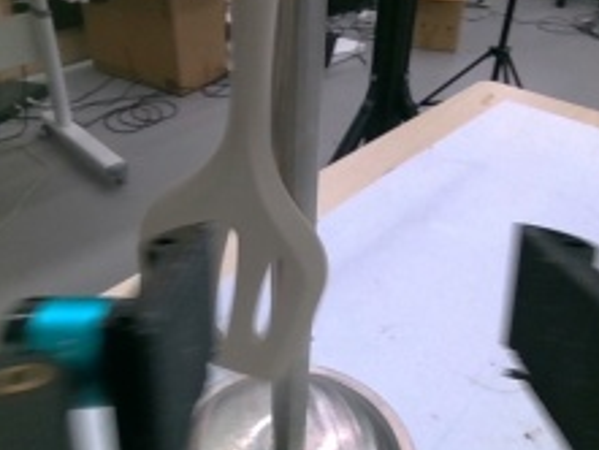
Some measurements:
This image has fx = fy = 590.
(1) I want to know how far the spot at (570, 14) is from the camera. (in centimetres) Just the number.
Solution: 359.0
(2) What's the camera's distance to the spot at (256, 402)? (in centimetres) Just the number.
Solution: 35.9
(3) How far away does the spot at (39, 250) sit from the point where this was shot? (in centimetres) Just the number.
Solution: 152.2
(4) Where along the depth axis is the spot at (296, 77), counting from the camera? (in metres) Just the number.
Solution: 0.193
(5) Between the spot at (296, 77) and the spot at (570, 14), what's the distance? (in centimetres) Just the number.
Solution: 397.5
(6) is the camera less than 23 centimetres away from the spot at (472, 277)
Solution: nope
